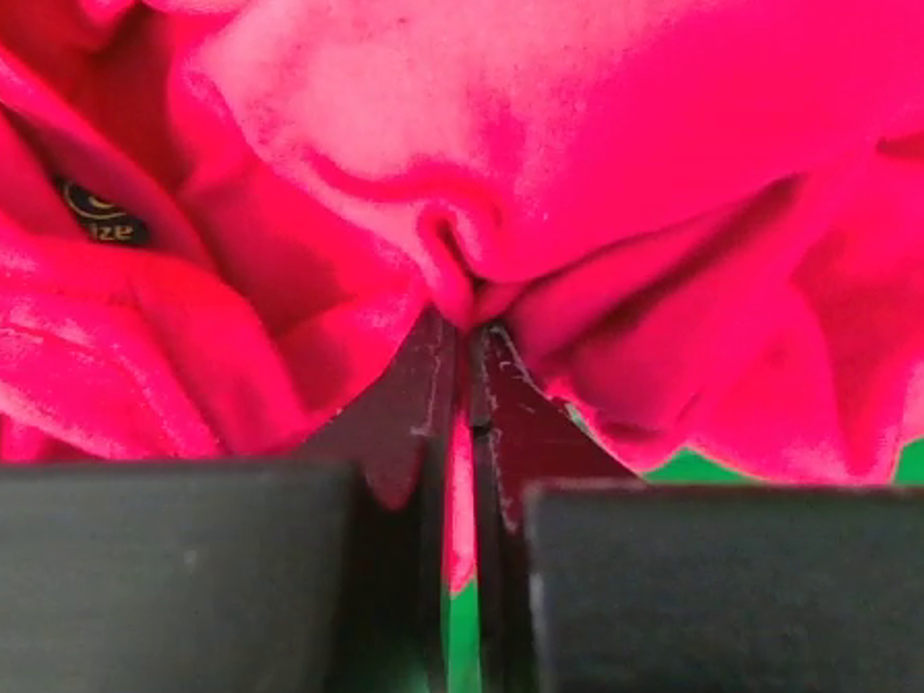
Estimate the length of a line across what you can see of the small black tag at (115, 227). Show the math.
Real size ≈ 1.5 cm
Edges: (64, 201), (145, 243)
Size in the image = √((145 - 64)² + (243 - 201)²) = 91 px
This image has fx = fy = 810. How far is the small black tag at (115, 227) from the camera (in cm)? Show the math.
Depth = focal length · real size / size in the image = 810 · 1.5 / 91 = 13.4 cm
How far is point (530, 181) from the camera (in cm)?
11.2
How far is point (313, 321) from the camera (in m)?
0.14
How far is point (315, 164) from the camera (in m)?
0.12
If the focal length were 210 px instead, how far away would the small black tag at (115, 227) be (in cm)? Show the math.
Depth = focal length · real size / size in the image = 210 · 1.5 / 91 = 3.5 cm
